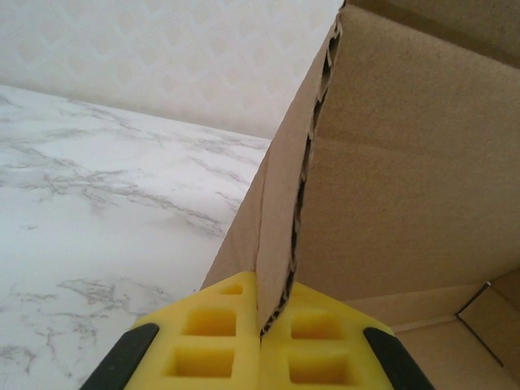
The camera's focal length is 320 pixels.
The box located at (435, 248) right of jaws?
yes

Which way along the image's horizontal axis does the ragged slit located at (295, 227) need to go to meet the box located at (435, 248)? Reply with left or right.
right

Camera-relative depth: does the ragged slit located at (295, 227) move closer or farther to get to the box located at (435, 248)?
farther

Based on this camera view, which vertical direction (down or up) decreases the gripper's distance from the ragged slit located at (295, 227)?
up

